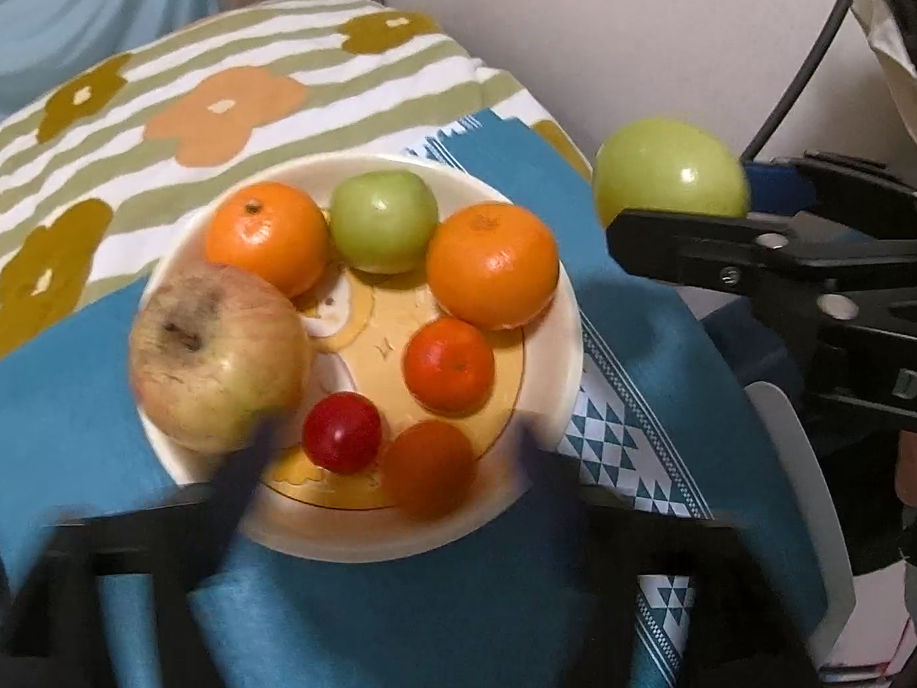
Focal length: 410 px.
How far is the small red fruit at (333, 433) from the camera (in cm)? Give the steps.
True span ≈ 3.0 cm
Edge pixels: (302, 433), (381, 433)
Span in pixels = 381 − 302 = 79 px
Depth = focal length × true span / span in pixels = 410 × 3.0 / 79 = 15.6 cm
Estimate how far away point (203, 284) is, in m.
0.132
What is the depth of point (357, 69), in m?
0.649
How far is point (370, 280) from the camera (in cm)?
21.0
